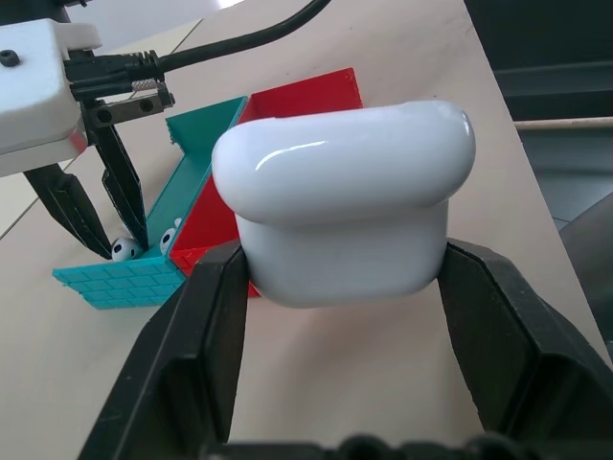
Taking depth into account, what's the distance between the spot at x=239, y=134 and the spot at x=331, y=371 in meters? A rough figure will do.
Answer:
0.09 m
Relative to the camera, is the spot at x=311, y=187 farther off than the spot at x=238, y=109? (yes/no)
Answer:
No
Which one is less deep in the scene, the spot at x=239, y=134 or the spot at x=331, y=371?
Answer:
The spot at x=239, y=134
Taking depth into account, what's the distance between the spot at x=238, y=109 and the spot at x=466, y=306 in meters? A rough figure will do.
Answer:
0.20 m
